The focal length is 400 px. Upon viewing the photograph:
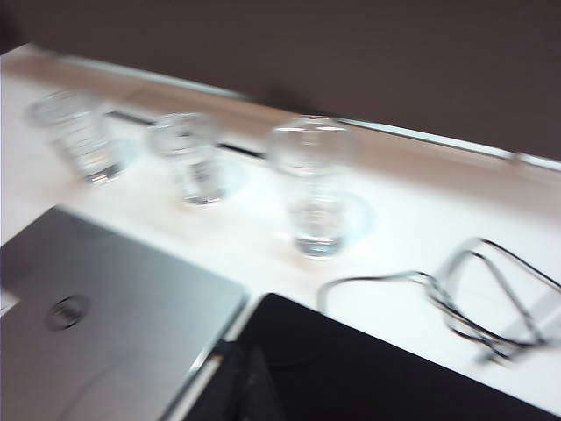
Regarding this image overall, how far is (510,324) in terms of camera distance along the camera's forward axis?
0.40 metres

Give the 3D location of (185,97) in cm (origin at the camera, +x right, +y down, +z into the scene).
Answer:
(-19.8, -22.1, 79.1)

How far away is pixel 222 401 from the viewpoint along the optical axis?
8.0 cm

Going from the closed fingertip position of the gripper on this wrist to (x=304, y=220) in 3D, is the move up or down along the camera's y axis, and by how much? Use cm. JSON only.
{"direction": "up", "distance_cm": 2.5}

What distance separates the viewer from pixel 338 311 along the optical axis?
426mm

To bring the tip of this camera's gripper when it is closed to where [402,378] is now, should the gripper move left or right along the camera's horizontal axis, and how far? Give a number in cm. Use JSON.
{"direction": "right", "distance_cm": 11.6}

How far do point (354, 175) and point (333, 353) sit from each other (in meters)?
0.27

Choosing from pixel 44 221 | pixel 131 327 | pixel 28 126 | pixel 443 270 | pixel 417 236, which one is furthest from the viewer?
pixel 28 126

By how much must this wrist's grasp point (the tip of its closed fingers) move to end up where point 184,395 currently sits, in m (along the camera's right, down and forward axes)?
(-0.085, 0.135, 0.276)

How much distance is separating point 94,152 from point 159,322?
11.70 inches

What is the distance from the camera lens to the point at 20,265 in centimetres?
48.9

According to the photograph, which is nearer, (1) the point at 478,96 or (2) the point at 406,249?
(2) the point at 406,249

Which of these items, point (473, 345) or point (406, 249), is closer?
point (473, 345)

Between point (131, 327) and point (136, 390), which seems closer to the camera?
point (136, 390)

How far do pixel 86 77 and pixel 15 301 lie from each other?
2.015ft

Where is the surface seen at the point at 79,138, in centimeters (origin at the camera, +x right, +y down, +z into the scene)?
(-28.3, -9.8, 55.1)

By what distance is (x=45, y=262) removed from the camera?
1.599 ft

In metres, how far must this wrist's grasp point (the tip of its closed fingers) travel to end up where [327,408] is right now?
0.30

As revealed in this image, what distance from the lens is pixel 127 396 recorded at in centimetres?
36.3

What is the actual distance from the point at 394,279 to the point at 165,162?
402mm

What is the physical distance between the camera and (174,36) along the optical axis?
0.71 m

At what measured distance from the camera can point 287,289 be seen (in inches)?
17.74

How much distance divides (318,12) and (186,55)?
0.30 meters

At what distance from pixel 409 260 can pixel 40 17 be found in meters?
0.94

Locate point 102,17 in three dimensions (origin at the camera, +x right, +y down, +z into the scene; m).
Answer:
(-0.352, -0.370, 0.771)

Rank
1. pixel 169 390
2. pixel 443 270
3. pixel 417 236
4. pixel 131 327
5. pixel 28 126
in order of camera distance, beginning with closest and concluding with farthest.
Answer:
1. pixel 169 390
2. pixel 131 327
3. pixel 443 270
4. pixel 417 236
5. pixel 28 126

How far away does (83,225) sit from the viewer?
52.7 centimetres
